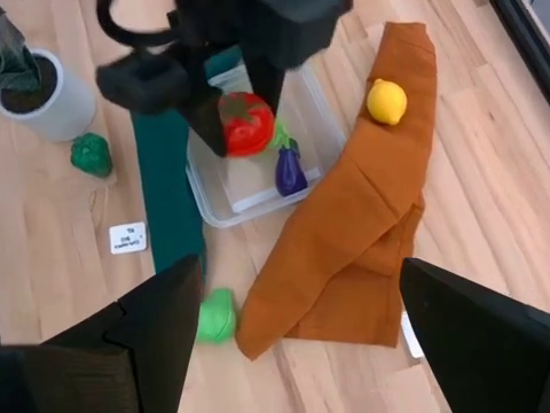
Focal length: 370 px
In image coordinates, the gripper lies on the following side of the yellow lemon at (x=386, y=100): left.
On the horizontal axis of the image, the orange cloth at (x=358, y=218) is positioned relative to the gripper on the right.
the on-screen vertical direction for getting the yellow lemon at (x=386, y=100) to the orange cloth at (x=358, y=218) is down
